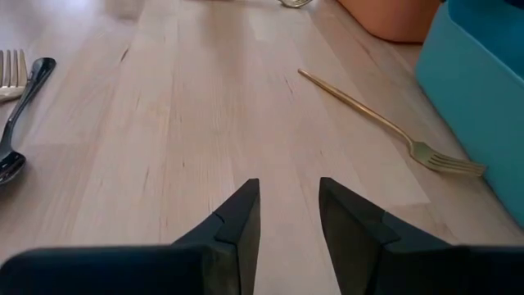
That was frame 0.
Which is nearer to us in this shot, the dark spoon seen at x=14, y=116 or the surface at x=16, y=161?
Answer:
the surface at x=16, y=161
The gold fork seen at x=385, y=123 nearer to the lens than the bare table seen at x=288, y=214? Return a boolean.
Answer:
false
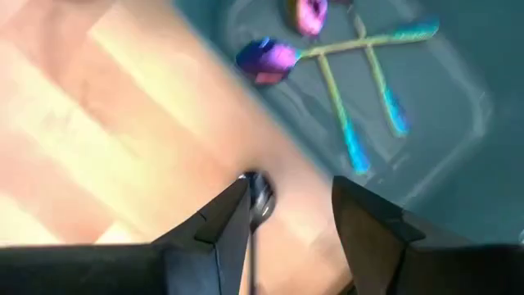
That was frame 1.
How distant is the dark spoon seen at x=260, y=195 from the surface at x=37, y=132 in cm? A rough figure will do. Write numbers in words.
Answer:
nineteen centimetres
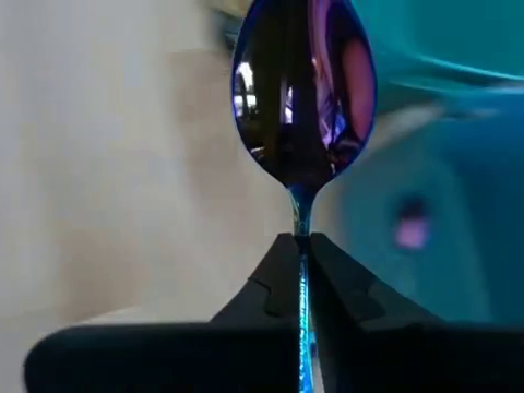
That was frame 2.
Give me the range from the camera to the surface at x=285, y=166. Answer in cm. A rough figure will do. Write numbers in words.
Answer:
ten centimetres
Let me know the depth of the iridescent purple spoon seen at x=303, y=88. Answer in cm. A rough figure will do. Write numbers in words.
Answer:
ten centimetres
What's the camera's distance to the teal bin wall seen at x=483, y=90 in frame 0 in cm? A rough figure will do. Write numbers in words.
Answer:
twenty centimetres
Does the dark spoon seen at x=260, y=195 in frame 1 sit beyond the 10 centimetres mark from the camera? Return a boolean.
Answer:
true
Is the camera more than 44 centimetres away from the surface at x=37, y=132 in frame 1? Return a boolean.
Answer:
false
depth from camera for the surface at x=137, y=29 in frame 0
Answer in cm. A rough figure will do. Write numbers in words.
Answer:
thirty-two centimetres
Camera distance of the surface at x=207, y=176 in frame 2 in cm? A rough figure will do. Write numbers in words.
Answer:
twenty-seven centimetres
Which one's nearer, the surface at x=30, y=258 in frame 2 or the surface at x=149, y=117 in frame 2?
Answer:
the surface at x=30, y=258 in frame 2
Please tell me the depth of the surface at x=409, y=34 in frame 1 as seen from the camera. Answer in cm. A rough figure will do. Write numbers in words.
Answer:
twenty-three centimetres
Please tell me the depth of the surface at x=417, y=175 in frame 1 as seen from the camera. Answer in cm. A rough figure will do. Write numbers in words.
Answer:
twenty-four centimetres
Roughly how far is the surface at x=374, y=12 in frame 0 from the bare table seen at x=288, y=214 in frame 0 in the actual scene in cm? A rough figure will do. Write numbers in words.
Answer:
thirty-one centimetres
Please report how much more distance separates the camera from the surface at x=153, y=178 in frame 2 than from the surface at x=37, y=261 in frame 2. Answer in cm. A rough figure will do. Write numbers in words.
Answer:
four centimetres
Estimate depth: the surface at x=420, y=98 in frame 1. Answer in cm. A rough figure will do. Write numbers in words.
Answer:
twenty-four centimetres
